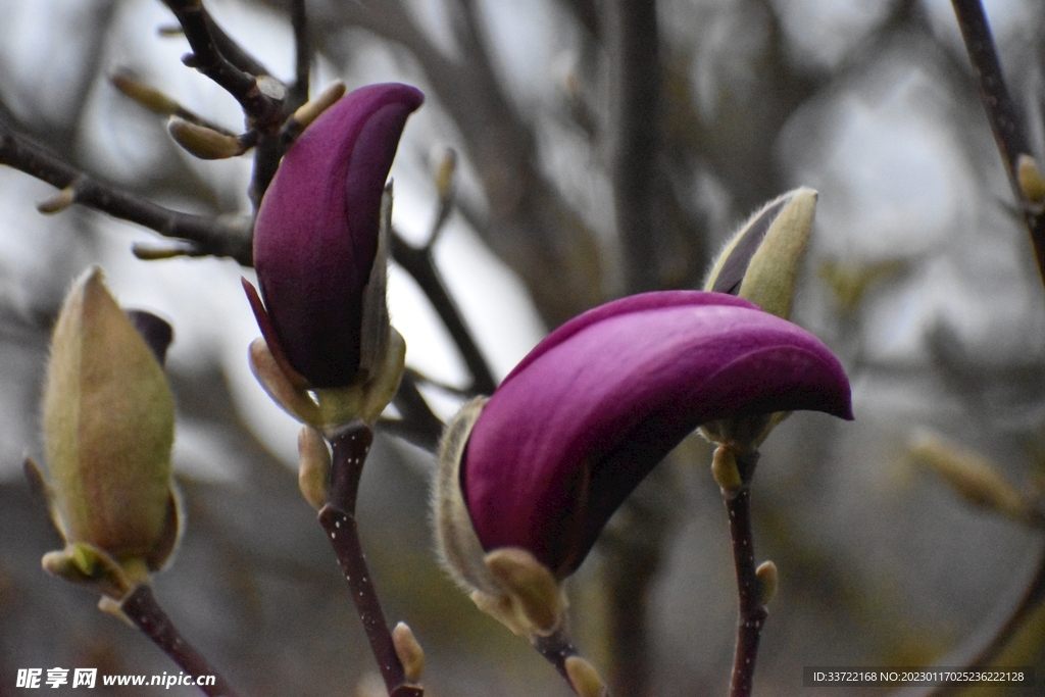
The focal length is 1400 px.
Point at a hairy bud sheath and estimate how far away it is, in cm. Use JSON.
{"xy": [110, 427], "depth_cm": 22.4}
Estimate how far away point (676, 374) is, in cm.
19.6
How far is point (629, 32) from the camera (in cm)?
31.5
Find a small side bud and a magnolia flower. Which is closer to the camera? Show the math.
Small side bud: pixel (767, 253), depth ≈ 22.1 cm
Magnolia flower: pixel (607, 432), depth ≈ 19.9 cm
Depths: 19.9 < 22.1
Answer: magnolia flower
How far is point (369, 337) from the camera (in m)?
0.219
